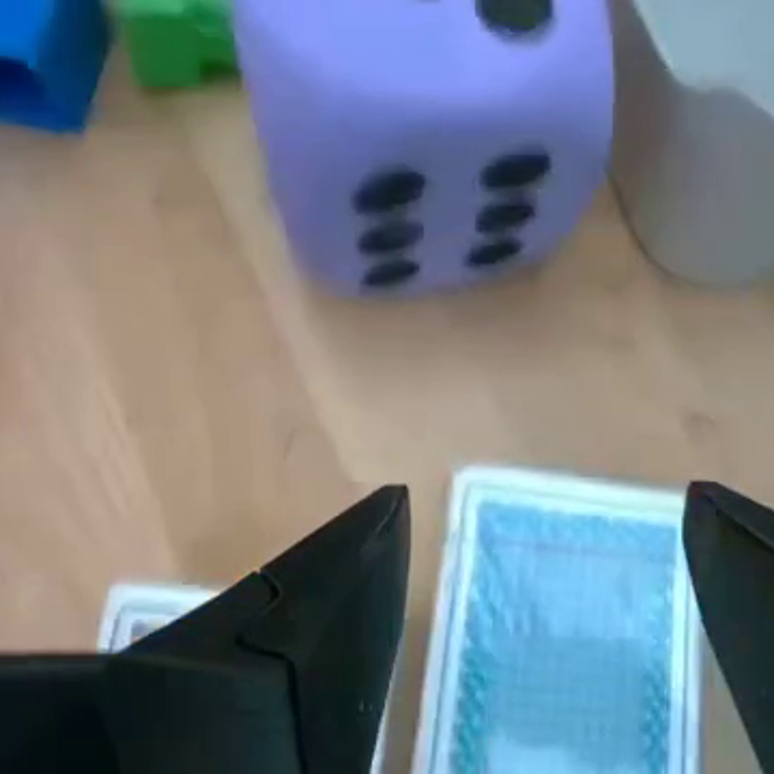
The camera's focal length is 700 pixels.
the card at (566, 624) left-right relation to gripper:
right
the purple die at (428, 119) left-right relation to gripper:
left
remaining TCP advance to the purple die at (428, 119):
5 centimetres
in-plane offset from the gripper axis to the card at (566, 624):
1 centimetre right, 6 centimetres down
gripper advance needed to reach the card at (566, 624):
4 centimetres
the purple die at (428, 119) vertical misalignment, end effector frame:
6 centimetres up
